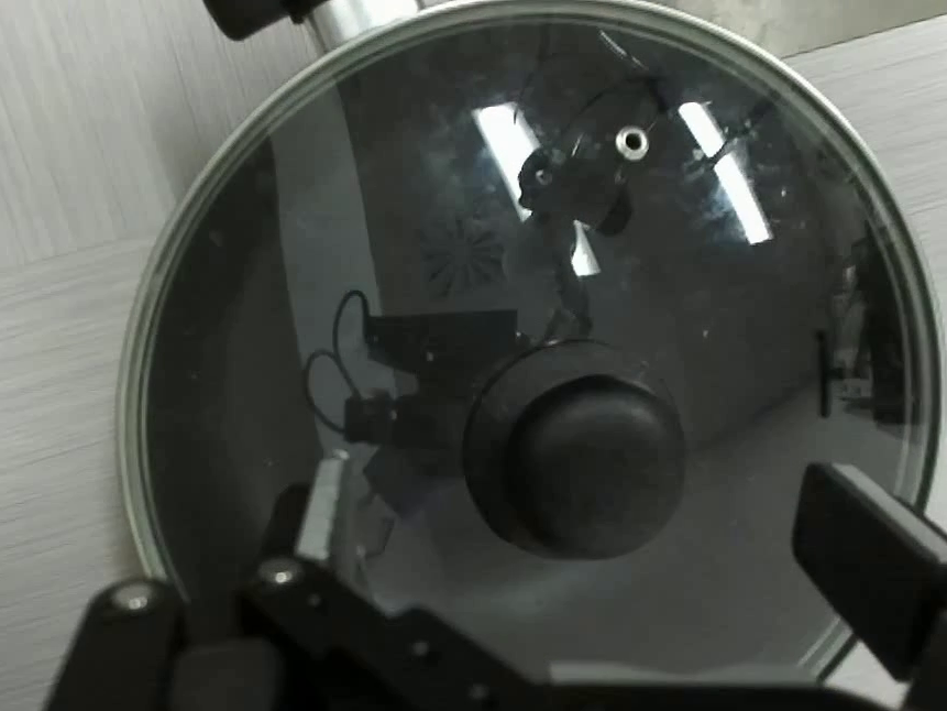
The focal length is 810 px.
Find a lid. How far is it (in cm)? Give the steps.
Location: (535, 276)
Edges: (142, 289), (937, 377)
Apparent size = sqrt((937 - 142)^2 + (377 - 289)^2) = 800 px
Actual size ≈ 24.0 cm
Depth = focal length * actual size / apparent size = 810 * 24.0 / 800 = 24.3 cm
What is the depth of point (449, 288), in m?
0.23
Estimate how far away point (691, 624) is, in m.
0.26
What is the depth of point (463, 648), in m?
0.09
